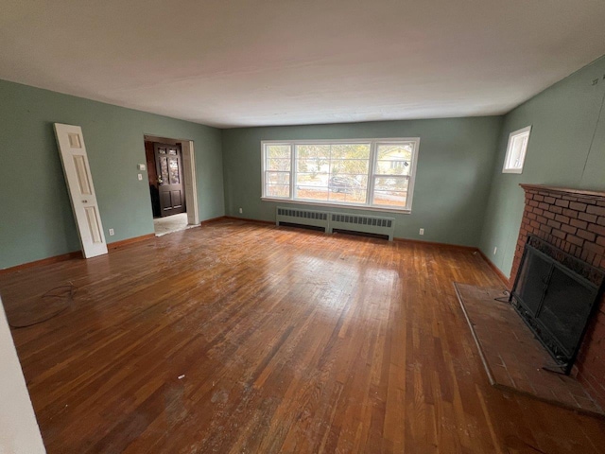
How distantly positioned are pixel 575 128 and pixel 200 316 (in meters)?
3.98

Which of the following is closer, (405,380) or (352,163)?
(405,380)

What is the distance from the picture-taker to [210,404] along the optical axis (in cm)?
155

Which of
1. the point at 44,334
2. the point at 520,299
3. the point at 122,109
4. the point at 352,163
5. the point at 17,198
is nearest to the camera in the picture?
the point at 44,334

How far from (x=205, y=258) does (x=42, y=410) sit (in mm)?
2558

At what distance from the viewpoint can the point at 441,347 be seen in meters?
2.10

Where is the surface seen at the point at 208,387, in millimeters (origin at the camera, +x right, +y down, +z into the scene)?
(-636, 1084, 1667)

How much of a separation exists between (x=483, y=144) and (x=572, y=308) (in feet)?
11.1

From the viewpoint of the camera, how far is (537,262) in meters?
2.43

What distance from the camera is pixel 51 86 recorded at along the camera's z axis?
124 inches

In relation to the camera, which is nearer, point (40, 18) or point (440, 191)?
point (40, 18)

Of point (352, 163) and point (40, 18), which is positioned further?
point (352, 163)

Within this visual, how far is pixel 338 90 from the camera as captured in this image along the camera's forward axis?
3.04 meters

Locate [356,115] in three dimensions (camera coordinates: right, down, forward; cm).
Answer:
(99, -202, 448)

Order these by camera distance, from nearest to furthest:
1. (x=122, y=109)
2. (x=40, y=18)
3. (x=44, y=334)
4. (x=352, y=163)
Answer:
1. (x=40, y=18)
2. (x=44, y=334)
3. (x=122, y=109)
4. (x=352, y=163)

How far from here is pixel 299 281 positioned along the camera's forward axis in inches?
128

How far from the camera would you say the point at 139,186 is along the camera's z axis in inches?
184

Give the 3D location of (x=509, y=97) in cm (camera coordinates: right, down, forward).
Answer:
(267, -166, 317)

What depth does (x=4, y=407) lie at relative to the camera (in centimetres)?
60

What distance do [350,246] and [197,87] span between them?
3532 mm

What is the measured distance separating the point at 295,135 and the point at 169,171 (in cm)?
395

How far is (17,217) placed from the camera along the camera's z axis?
10.6 ft

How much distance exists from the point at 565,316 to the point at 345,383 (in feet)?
6.01
